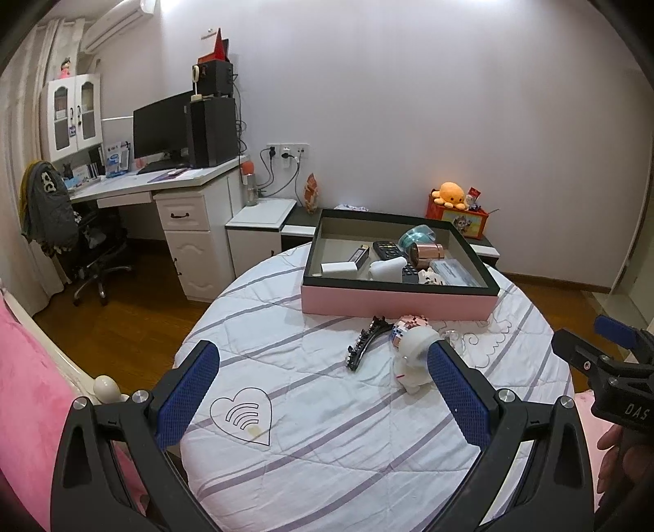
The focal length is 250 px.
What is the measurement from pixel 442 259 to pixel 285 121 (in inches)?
49.36

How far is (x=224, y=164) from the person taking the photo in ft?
3.772

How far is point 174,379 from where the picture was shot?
7.3cm

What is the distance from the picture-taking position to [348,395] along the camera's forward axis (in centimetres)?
23.5

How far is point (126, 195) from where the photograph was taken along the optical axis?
998mm

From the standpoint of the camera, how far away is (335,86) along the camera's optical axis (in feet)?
3.614

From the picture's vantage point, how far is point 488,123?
1050 millimetres

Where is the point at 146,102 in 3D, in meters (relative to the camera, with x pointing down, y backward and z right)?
(-1.202, -1.176, -1.259)

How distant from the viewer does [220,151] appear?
113.1 centimetres

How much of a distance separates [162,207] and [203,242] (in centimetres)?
28.3

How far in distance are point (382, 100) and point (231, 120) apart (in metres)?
0.834

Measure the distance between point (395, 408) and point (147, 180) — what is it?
1426 mm

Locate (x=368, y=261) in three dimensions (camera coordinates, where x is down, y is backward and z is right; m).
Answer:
(-0.015, -0.441, 0.084)

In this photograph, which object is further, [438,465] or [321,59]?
[321,59]

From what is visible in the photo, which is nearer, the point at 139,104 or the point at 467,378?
the point at 467,378

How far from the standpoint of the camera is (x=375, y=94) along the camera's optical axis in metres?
1.100

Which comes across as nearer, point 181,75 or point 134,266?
point 181,75

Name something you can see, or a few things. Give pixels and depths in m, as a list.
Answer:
- black hair clip (365, 341): 0.284 m
- white figurine (415, 354): 0.217 m
